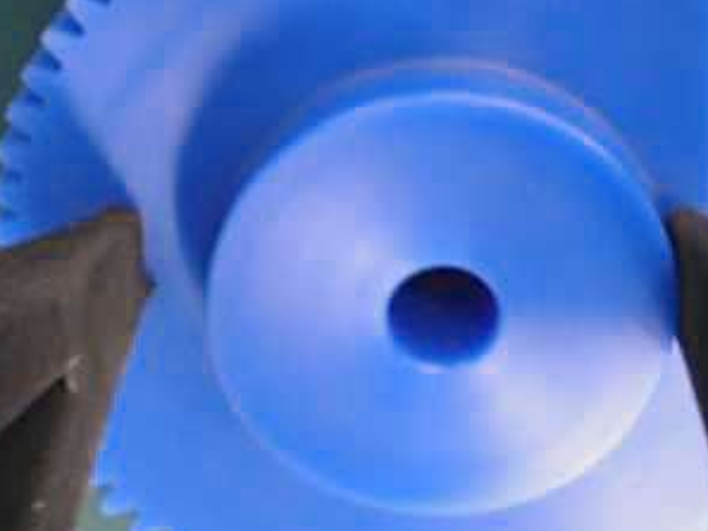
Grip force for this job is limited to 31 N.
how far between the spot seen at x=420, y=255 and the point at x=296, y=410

0.022 m

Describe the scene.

A blue gear with a raised round hub and a dark central hole fills most of the view. Dark gripper jaws are visible at the left and right edges, on either side of the hub. Small patches of a greenish background show at the left corners.

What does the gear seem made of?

Smooth plastic

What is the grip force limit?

31 N

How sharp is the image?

Soft and somewhat blurry

